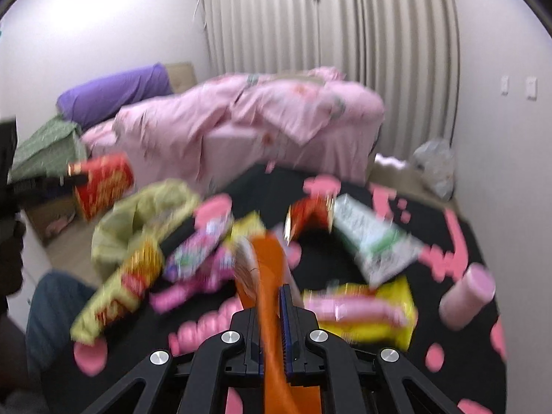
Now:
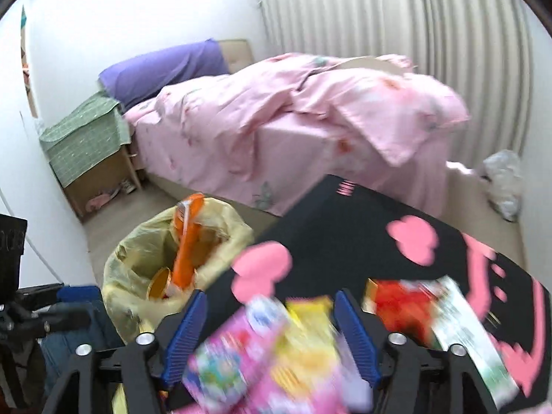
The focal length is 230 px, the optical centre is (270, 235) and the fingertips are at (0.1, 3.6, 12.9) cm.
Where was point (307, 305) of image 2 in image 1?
[244, 217]
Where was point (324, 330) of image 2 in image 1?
[257, 224]
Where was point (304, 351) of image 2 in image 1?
[245, 236]
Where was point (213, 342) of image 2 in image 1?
[184, 244]
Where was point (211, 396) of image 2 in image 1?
[185, 274]
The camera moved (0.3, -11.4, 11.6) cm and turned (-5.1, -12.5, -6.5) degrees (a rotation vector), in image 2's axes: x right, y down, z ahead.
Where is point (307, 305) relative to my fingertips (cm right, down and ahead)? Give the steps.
In image 1: (244, 217)
Lens distortion: small
With the camera's turn undone = (244, 217) rotated by (5.1, 12.5, 6.5) degrees = (298, 196)
Disparity in y = 196 - 305 = -109 px
Pixels from centre = 196 - 235 = -39 px
Depth = (focal length * move down - pixels from centre * move ahead) / disparity = (230 * (-11.4) - (-39) * 11.6) / (-109) = (-2622 - (-452.4)) / (-109) = -2169.6 / (-109) = 19.9 cm
Right of the camera: about 3.3 cm
Down from the camera: about 6.3 cm
From the fingertips = (right, down, depth) - fingertips = (3.3, 6.3, 19.9) - (0.1, 3.6, 12.9) = (3.2, 2.7, 7.0) cm
If I closed now, would that point be between the fingertips? no
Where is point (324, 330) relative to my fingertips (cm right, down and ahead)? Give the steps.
In image 1: (257, 224)
Lens distortion: small
With the camera's turn undone = (257, 224) rotated by (5.1, 12.5, 6.5) degrees = (310, 204)
Disparity in y = 204 - 330 = -126 px
Pixels from centre = 204 - 235 = -31 px
Depth = (focal length * move down - pixels from centre * move ahead) / disparity = (230 * (-11.4) - (-31) * 11.6) / (-126) = (-2622 - (-359.6)) / (-126) = -2262.4 / (-126) = 18.0 cm
Right of the camera: about 4.6 cm
Down from the camera: about 8.1 cm
From the fingertips = (right, down, depth) - fingertips = (4.6, 8.1, 18.0) - (0.1, 3.6, 12.9) = (4.5, 4.5, 5.1) cm
If I closed now, would that point be between the fingertips? no
